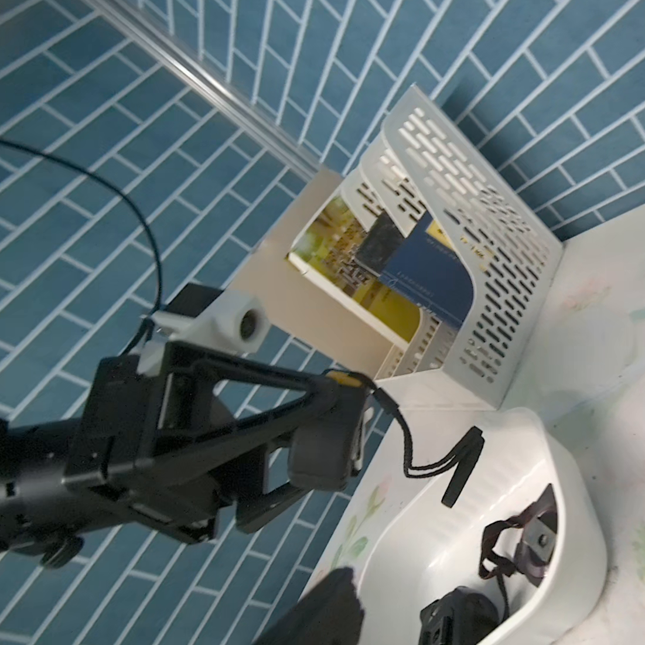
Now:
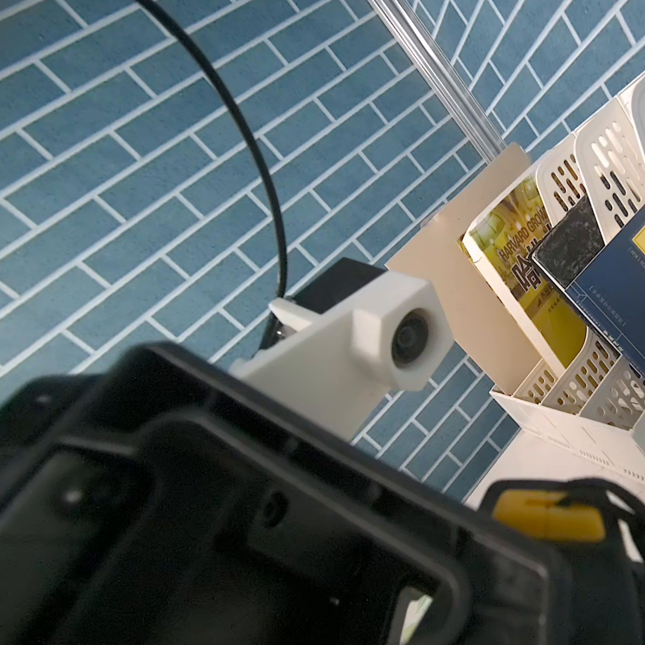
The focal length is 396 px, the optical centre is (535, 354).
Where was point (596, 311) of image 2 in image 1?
[407, 290]
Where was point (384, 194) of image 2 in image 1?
[212, 232]
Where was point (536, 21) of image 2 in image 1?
[315, 65]
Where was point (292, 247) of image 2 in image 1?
[125, 298]
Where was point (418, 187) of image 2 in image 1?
[247, 219]
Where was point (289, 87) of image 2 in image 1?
[83, 147]
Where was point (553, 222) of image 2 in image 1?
[367, 228]
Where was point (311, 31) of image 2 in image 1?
[94, 91]
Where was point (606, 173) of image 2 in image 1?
[394, 184]
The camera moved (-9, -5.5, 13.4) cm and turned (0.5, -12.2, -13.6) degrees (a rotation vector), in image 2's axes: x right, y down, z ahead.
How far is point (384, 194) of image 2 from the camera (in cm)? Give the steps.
Match in image 1: (212, 232)
Lens distortion: small, but non-square pixels can throw off triangulation
Estimated depth ≈ 59.8 cm
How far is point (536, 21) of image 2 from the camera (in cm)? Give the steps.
Match in image 1: (315, 65)
Lens distortion: small, but non-square pixels can throw off triangulation
Estimated depth ≈ 46.6 cm
